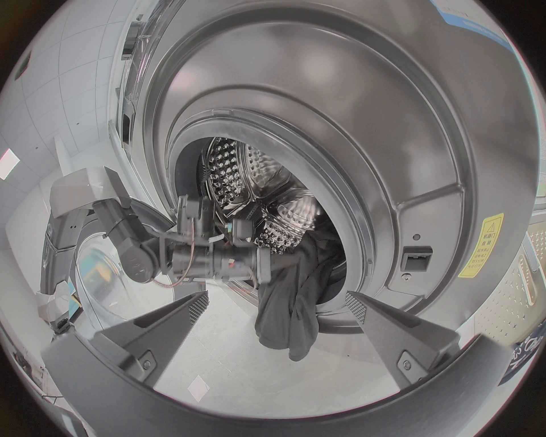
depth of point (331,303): 16.8 centimeters
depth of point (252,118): 8.5 centimeters
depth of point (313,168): 8.5 centimeters
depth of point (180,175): 19.9 centimeters
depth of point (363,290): 12.1 centimeters
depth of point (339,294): 14.7 centimeters
